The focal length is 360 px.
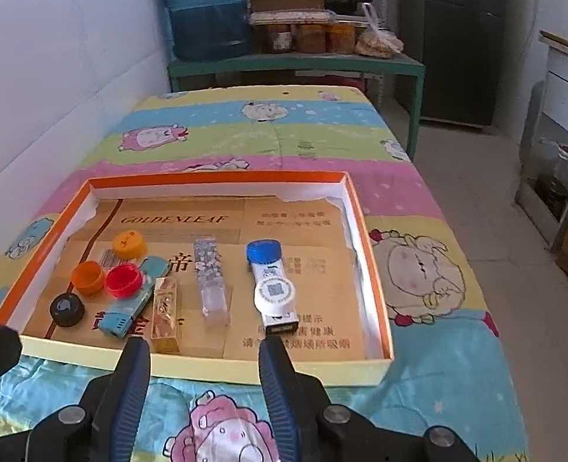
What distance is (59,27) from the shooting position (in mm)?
418

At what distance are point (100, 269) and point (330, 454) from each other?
273 millimetres

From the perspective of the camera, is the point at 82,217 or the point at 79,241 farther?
the point at 82,217

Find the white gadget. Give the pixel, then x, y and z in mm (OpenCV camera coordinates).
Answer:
(273, 292), at (-7, 44, 257)

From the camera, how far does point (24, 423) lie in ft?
0.58

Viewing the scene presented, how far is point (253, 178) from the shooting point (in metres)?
0.39

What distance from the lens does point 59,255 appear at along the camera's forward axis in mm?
309

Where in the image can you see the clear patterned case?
(212, 279)

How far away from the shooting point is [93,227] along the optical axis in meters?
0.35

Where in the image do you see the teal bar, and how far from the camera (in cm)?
(129, 297), 26.1 cm

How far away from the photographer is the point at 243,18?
3.252ft

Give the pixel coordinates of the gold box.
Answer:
[165, 316]

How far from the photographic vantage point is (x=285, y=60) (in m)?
1.01

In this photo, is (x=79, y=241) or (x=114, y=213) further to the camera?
(x=114, y=213)

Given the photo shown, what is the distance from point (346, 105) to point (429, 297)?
0.48 meters

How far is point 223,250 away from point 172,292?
71 millimetres

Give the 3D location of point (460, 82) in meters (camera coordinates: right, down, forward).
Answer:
(1.116, -0.892, 1.872)

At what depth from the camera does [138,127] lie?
601 mm

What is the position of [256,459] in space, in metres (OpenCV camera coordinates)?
(-0.010, 0.136, 0.183)

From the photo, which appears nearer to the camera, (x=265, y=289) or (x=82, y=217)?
(x=265, y=289)

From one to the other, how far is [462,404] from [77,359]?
0.28m
